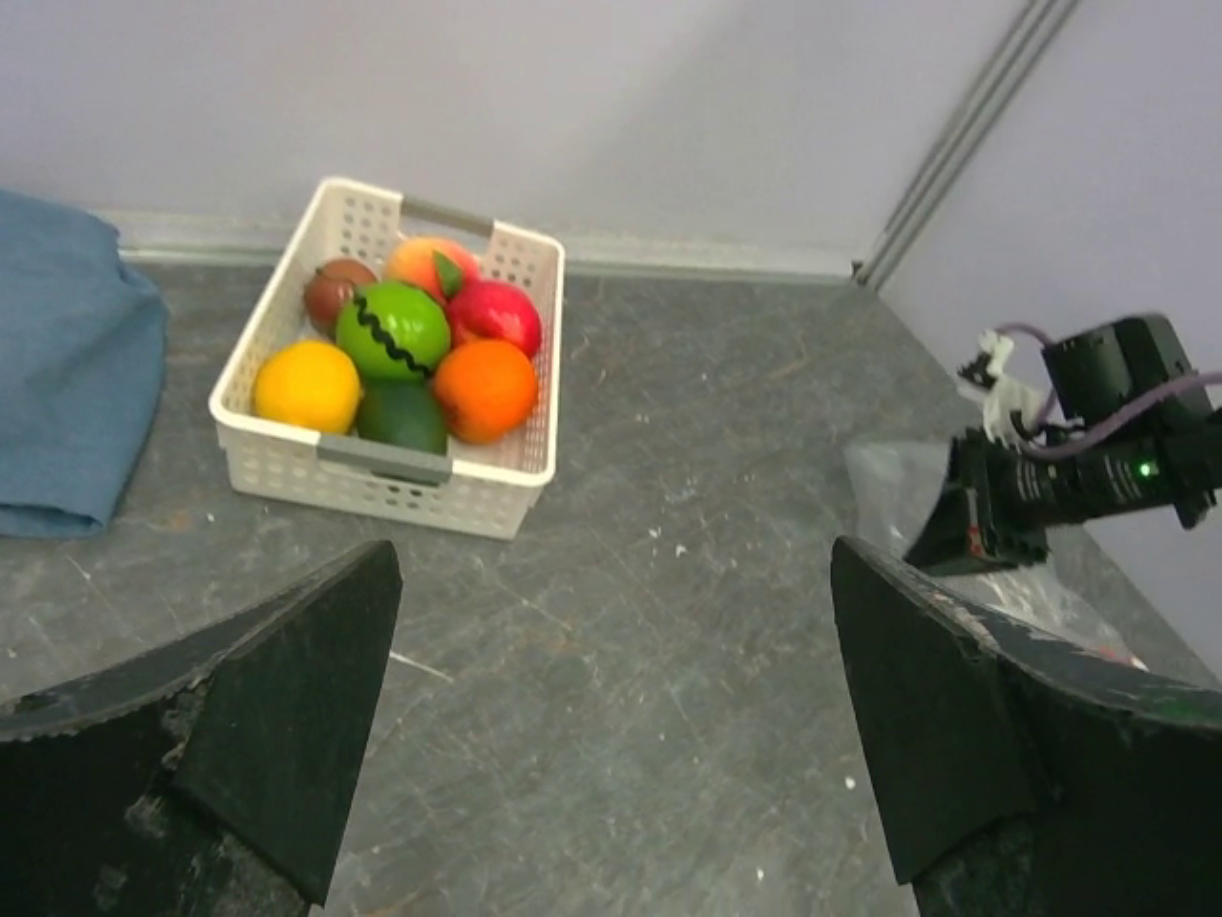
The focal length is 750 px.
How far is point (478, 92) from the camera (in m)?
0.656
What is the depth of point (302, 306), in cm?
58.9
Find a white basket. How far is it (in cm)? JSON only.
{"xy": [478, 491], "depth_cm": 48.7}
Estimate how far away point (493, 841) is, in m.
0.404
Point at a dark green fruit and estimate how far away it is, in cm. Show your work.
Position in the image: (401, 411)
Opposite edges: (360, 405), (444, 422)
Span in pixels = sqrt((444 - 360)^2 + (422 - 405)^2) = 86 px
Physical span: about 5.9 cm
Distance = focal length * physical span / span in pixels = 750 * 5.9 / 86 = 51.5 cm
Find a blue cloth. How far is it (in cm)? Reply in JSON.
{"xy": [83, 319], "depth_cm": 48.2}
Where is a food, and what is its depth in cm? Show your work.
Position in the image: (308, 386)
Opposite edges: (259, 371), (359, 395)
Span in pixels = sqrt((359 - 259)^2 + (395 - 371)^2) = 103 px
Physical span: about 6.6 cm
Distance = focal length * physical span / span in pixels = 750 * 6.6 / 103 = 48.1 cm
